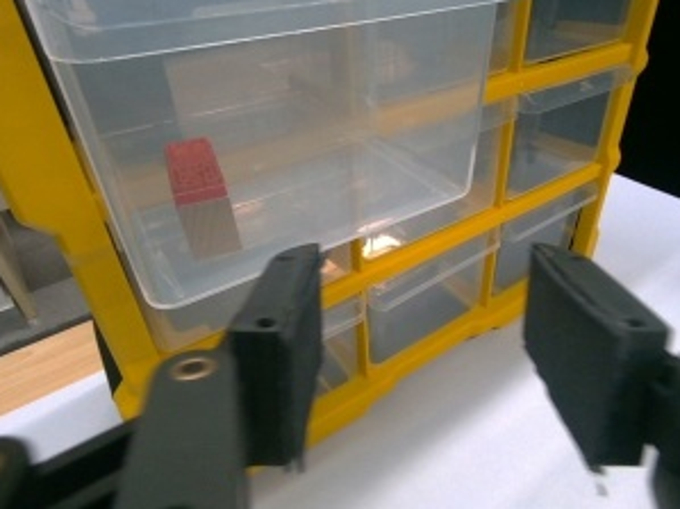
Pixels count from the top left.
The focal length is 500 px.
Query: How far away from the viewer does the spot at (533, 180) sit? Answer in a sentence.
Result: It's roughly 35.7 cm from the lens.
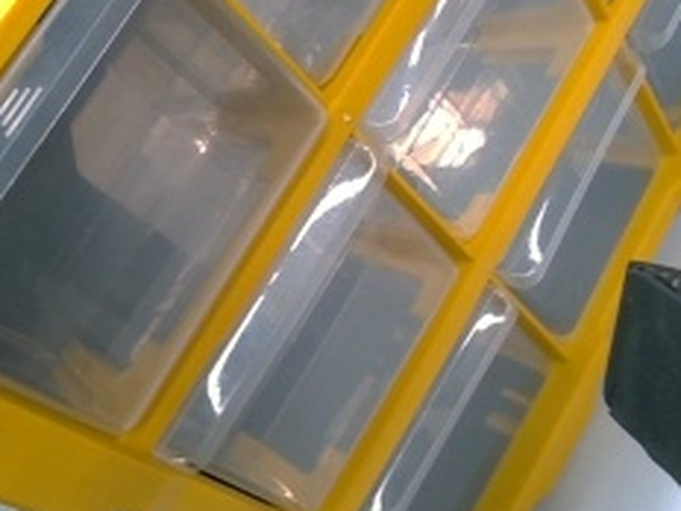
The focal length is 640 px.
Query: How far away from the viewer does the spot at (42, 1) sit? Answer in a sentence.
Result: It's roughly 13.4 cm from the lens.
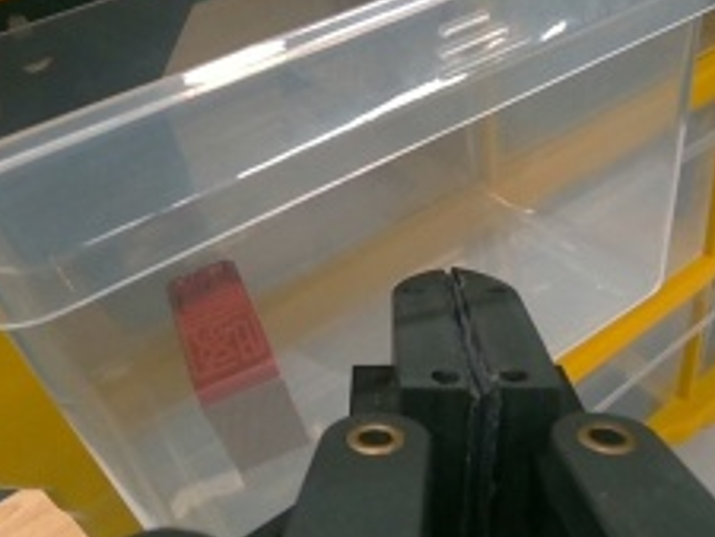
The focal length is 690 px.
Query: How far away from the viewer does the spot at (662, 347) sit? Answer in a sentence.
Result: It's roughly 29.1 cm from the lens.
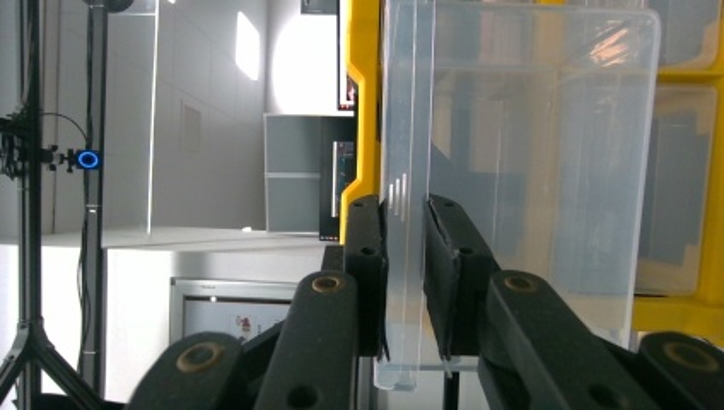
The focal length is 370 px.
Query: How far away from the viewer does the spot at (166, 222) sit? Answer in a sentence.
Result: It's roughly 249.3 cm from the lens.
